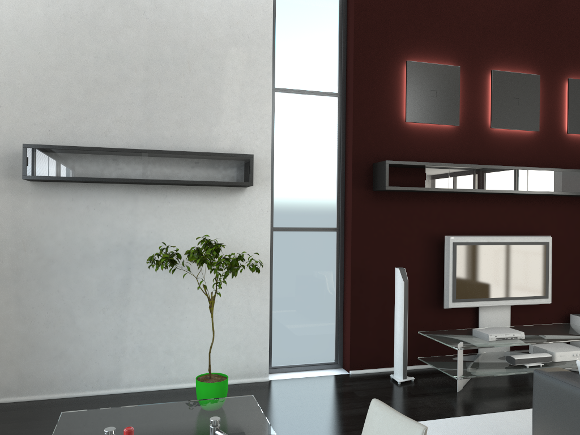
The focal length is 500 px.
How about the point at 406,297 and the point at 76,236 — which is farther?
the point at 406,297

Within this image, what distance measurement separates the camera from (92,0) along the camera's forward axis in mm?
4687

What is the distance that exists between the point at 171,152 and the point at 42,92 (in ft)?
4.23

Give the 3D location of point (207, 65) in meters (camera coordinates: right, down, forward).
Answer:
(-0.82, -1.50, 4.98)

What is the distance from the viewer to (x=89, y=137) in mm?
4686

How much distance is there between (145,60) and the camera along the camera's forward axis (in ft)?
15.8

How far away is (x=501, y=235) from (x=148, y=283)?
3.93 m

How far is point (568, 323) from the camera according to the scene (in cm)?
624

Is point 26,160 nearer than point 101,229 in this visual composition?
Yes

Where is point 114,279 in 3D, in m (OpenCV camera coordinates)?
(-1.66, 0.59, 4.75)

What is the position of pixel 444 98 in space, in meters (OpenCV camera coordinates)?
(1.74, -1.35, 5.67)

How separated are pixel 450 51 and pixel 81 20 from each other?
392 centimetres

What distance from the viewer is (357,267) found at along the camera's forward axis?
17.9ft

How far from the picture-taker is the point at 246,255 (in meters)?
5.10

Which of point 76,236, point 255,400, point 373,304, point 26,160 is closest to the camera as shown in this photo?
point 255,400

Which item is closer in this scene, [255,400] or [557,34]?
[255,400]

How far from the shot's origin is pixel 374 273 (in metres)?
5.50

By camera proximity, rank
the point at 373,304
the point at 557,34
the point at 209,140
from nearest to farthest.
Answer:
the point at 209,140
the point at 373,304
the point at 557,34

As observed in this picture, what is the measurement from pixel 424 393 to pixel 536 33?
175 inches

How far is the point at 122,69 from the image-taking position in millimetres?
4761

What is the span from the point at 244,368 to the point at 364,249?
1.77 meters

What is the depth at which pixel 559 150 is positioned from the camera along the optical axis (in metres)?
6.19

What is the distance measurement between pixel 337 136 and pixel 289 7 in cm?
149
